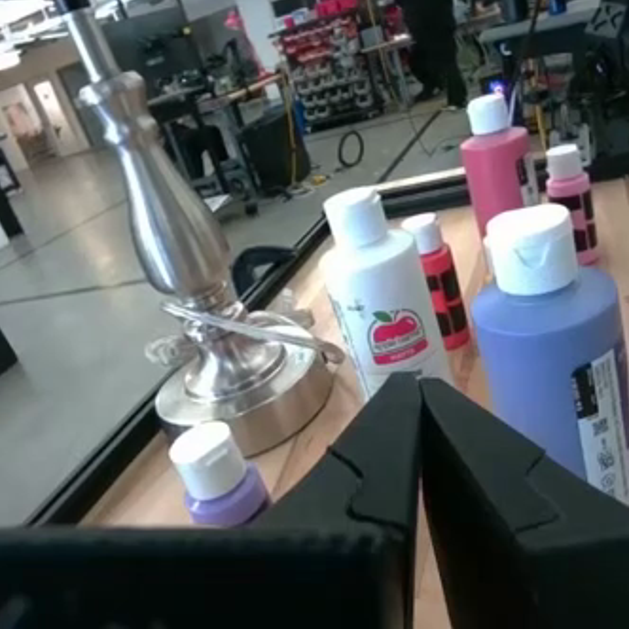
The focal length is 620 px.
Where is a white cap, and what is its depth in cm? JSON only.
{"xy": [531, 237], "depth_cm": 20.8}
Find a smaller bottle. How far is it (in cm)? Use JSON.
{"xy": [228, 493], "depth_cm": 31.4}
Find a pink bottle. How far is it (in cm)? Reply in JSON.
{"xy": [497, 146], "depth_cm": 45.2}
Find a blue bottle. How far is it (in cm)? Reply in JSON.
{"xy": [542, 313], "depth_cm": 21.1}
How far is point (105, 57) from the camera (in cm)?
35.5
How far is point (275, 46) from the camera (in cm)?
431.8
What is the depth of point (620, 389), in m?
0.22
